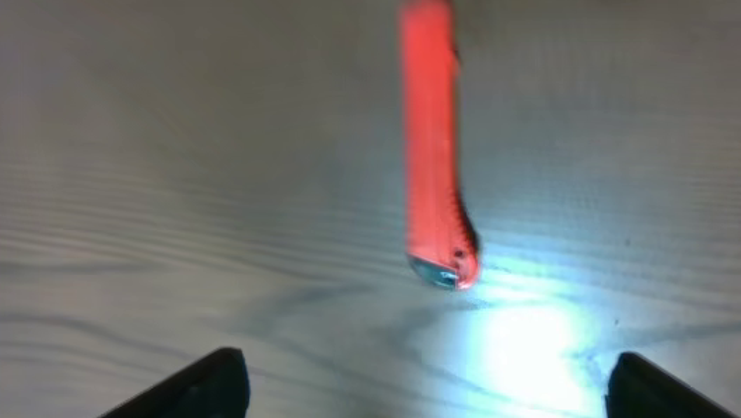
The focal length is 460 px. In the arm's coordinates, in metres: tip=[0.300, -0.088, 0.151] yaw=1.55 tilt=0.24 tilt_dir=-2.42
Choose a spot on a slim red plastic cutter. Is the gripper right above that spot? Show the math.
Slim red plastic cutter: at (441, 241)
Spot straight below the gripper: (471, 196)
Gap right in the image ≈ -0.014 m
Gap up in the image ≈ -0.022 m
Image right, in the arm's axes = (cos(yaw), sin(yaw)) = (cos(1.55), sin(1.55)) = (0.021, 1.000)
Image up, in the arm's axes = (-sin(yaw), cos(yaw)) = (-1.000, 0.021)
Move = gap right × image right + gap up × image up = -0.014 × (0.021, 1.000) + (-0.022) × (-1.000, 0.021) = (0.022, -0.014) m
Goal = tip + move = (0.300, -0.088) + (0.022, -0.014) = (0.322, -0.102) m
Distance to move = √(0.022² + (-0.014)²) = 0.026 m
Lined up (within 0.02 m)? 0.026 ≥ 0.02, so no
